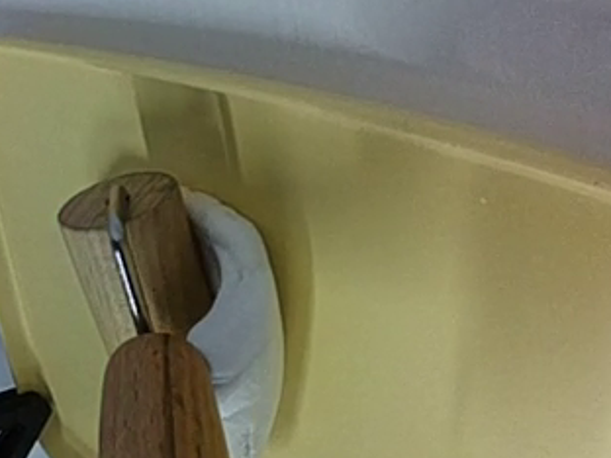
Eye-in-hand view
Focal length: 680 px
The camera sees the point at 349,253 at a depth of 149 millimetres.
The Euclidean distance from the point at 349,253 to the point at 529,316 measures 43 millimetres.
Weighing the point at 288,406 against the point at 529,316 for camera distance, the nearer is the point at 529,316.
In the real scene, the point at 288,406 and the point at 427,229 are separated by 77 millimetres, point to point.
